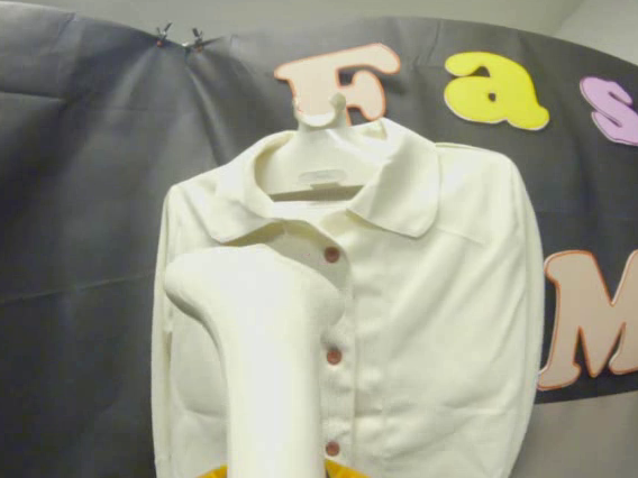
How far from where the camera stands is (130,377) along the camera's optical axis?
47.4 centimetres

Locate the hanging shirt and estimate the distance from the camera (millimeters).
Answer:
(443, 342), 290 millimeters

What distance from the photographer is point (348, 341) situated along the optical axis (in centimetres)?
30.8

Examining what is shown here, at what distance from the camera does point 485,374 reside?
0.274 metres

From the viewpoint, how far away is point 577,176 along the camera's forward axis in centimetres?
63.4

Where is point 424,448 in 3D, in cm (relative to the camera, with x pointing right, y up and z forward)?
(10.0, -20.5, 26.6)

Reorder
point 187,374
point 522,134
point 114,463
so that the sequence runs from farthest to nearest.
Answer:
point 522,134 → point 114,463 → point 187,374

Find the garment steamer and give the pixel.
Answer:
(269,432)

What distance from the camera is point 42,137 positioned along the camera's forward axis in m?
0.452

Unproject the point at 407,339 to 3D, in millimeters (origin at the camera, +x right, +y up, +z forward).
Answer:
(77, -96, 298)

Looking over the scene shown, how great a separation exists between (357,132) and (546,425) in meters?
0.504

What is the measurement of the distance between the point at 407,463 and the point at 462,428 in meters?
0.063

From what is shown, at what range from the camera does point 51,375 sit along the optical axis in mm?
380

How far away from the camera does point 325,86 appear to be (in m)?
0.731

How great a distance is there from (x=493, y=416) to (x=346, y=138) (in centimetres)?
33.8

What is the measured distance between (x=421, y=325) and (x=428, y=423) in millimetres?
100

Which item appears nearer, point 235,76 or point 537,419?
point 537,419

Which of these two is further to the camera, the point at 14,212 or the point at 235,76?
the point at 235,76

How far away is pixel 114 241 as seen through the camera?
530mm
